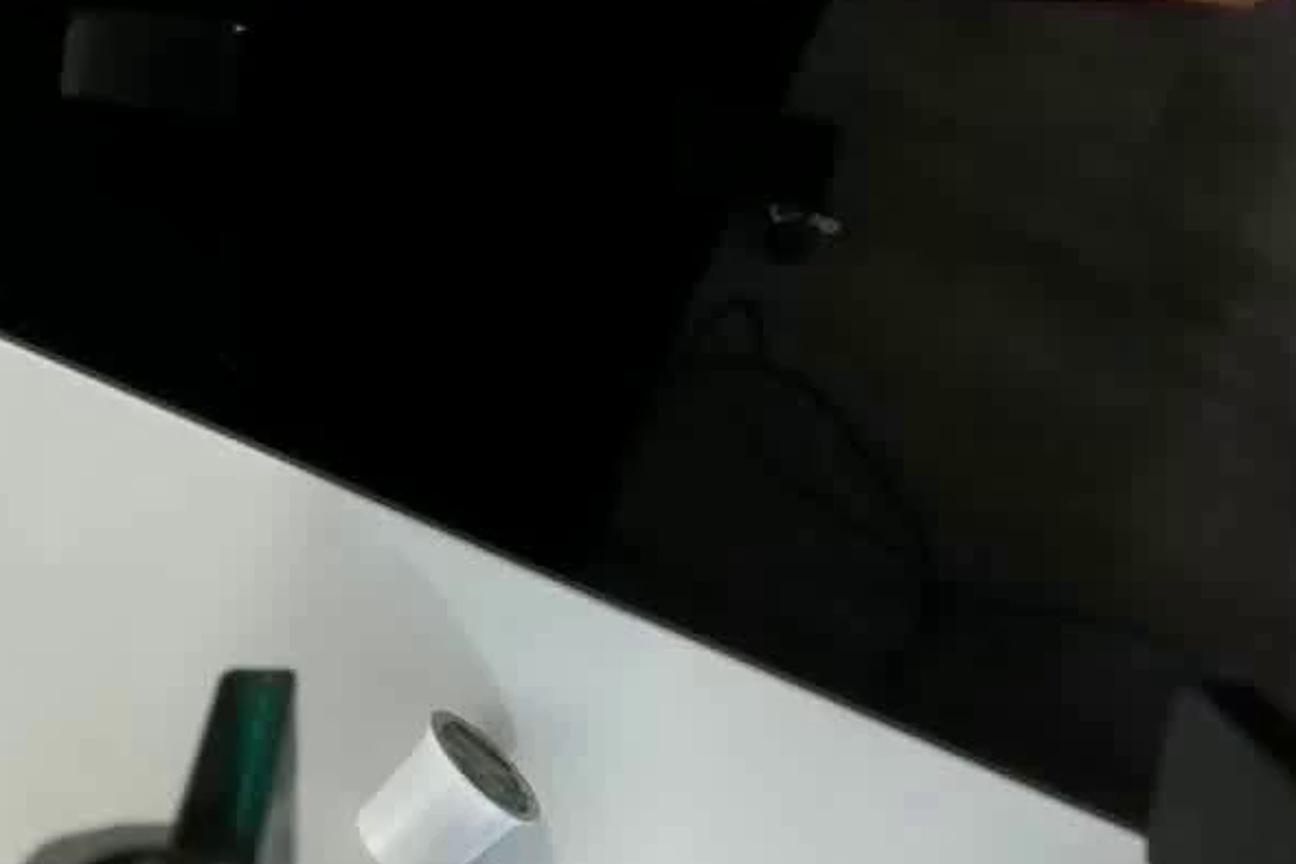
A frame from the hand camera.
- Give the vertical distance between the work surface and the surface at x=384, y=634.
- 0 mm.
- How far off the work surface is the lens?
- 555 mm.
